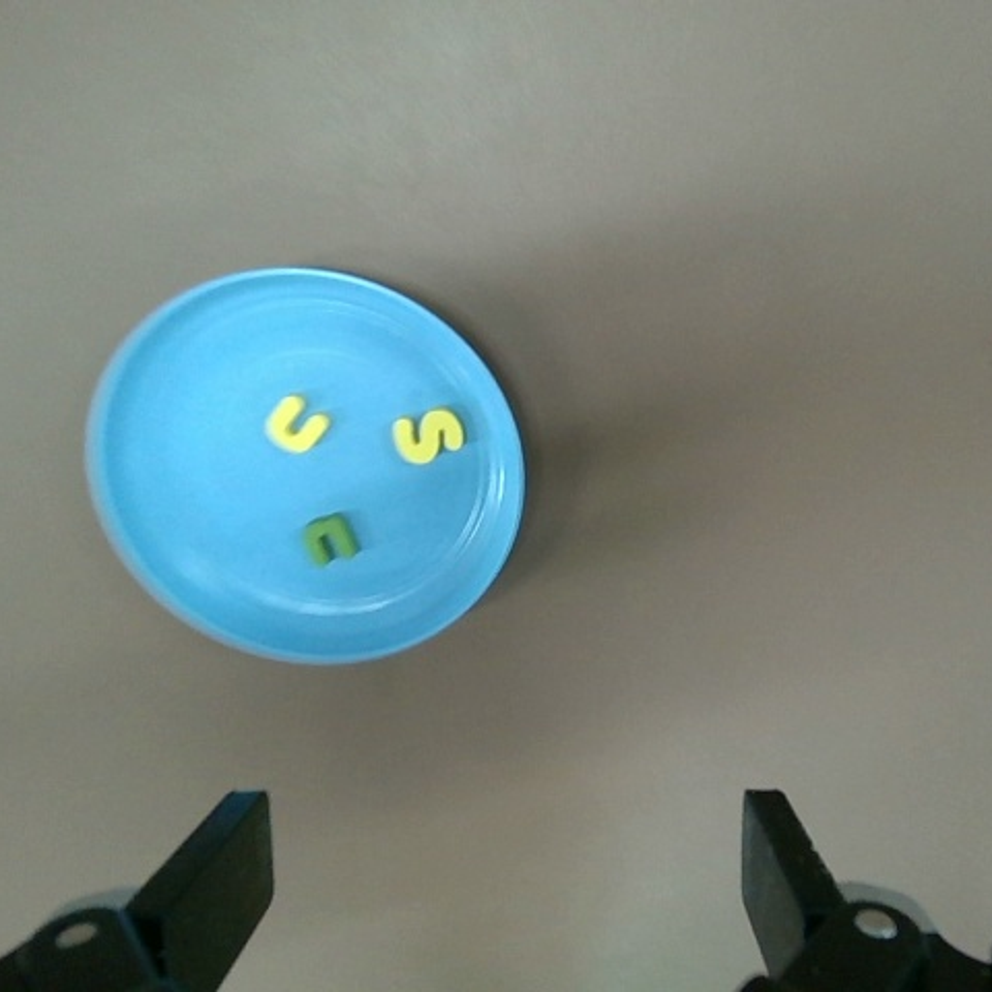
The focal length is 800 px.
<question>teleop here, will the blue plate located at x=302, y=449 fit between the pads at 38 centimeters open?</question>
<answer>Yes.</answer>
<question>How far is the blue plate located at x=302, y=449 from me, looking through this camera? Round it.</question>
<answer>38 centimeters.</answer>
